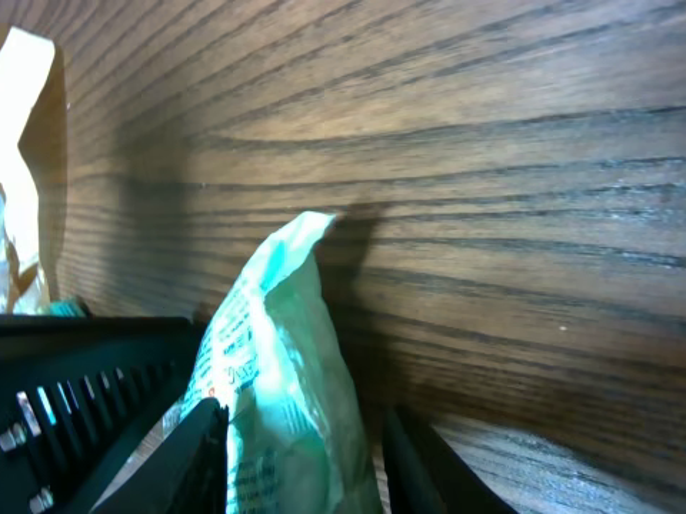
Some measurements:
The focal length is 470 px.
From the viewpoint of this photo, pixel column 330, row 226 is four inches away.
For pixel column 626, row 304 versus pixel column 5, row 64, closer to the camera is pixel column 626, row 304.
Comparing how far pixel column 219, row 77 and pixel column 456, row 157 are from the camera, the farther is pixel column 219, row 77.
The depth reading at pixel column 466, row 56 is three inches.
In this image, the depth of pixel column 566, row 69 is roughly three inches.
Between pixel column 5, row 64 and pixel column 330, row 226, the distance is seven inches.
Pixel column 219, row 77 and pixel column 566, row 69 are four inches apart.
